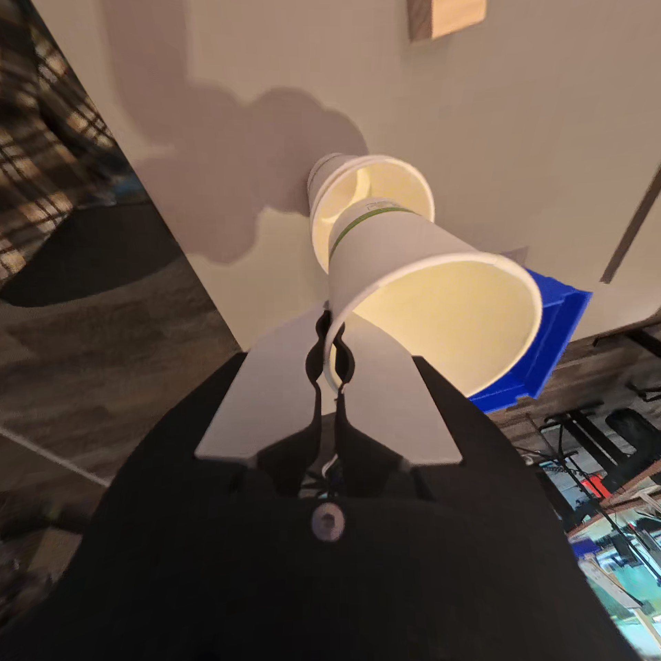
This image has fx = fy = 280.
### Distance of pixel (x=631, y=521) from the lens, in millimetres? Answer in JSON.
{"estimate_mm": 2565}

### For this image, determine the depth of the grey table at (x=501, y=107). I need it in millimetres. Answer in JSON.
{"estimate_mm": 270}

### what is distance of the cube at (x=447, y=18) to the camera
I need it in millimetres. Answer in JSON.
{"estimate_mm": 194}

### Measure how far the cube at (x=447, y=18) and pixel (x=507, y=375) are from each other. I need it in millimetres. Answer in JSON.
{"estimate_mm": 468}

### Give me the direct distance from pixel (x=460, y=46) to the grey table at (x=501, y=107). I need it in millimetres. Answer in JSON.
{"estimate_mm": 70}

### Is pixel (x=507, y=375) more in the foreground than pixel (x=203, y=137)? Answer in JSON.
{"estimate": false}

